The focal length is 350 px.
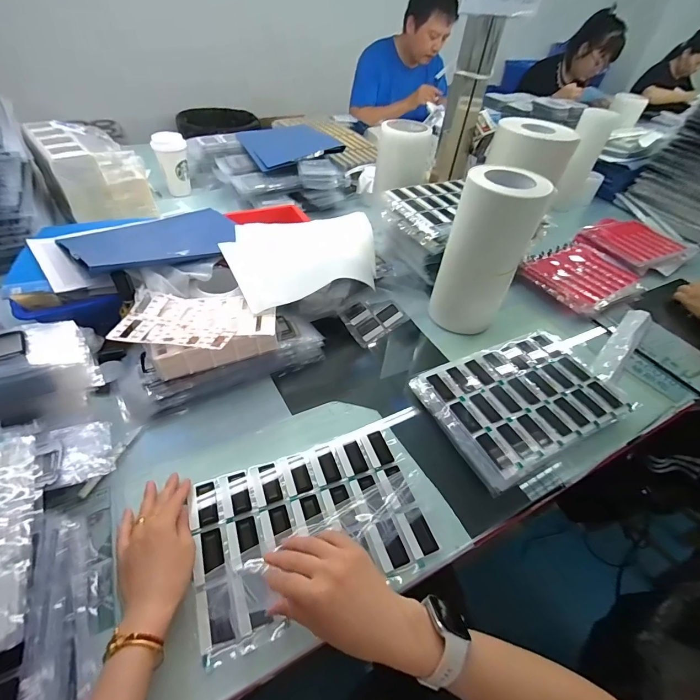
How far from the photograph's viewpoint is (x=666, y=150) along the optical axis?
1.261m

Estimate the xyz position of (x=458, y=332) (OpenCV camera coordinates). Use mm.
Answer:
(219, -35, 725)

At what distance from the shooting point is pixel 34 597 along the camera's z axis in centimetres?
32.7

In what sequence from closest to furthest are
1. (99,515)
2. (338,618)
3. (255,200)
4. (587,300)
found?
1. (338,618)
2. (99,515)
3. (587,300)
4. (255,200)

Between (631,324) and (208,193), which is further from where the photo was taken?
(208,193)

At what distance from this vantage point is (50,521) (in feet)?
1.251

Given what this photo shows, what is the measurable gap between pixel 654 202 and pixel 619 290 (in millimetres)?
771

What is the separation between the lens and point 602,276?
2.870 ft

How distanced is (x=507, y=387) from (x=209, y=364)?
18.90 inches

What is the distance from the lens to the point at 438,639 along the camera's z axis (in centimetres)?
30.9

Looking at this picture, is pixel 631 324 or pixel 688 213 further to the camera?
pixel 688 213

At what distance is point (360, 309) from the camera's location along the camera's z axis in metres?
0.713

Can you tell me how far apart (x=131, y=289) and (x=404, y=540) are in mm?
547

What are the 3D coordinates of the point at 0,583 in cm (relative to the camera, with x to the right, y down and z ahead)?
(-29.7, 19.9, 29.4)

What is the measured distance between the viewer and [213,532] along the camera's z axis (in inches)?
16.80

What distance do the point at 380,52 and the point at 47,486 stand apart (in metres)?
2.015

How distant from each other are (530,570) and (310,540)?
3.100ft

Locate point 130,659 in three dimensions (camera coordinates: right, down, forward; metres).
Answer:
(-0.188, 0.265, 0.298)

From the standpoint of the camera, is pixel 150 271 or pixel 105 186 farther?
pixel 105 186

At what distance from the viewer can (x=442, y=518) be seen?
1.523 ft

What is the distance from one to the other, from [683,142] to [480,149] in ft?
2.745

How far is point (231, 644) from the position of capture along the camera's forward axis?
0.354 metres

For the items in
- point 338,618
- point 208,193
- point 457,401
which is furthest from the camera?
point 208,193
